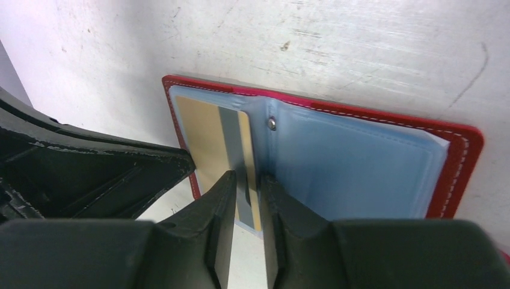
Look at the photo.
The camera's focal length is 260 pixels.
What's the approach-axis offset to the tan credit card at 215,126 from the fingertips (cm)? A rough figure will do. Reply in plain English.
For the fingertips to be even with the tan credit card at 215,126, the arm must advance 2 cm.
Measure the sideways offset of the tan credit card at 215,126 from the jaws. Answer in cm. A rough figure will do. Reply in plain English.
The arm's lateral step to align the jaws with the tan credit card at 215,126 is 2 cm to the left.
